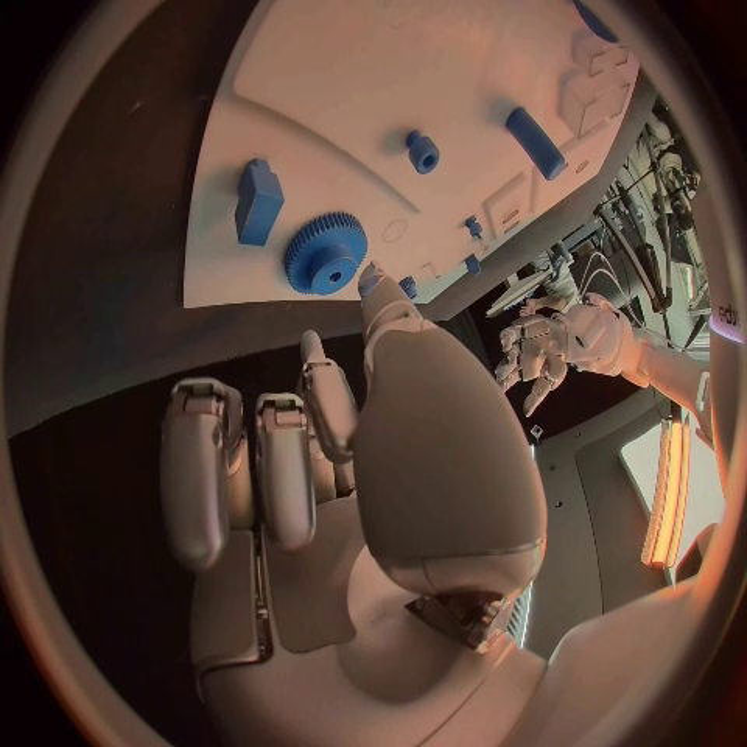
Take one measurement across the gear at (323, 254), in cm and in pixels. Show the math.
Actual size: about 5.7 cm
Opposite edges: (300, 293), (348, 215)
Apparent size = sqrt((348 - 300)^2 + (293 - 215)^2) = 92 px
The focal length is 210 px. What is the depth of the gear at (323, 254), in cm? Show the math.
Distance from the camera = focal length * actual size / apparent size = 210 * 5.7 / 92 = 13.0 cm
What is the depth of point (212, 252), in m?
0.10
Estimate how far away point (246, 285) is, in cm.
13.8
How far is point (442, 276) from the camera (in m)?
0.31
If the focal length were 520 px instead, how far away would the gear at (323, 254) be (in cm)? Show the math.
Distance from the camera = focal length * actual size / apparent size = 520 * 5.7 / 92 = 32.2 cm
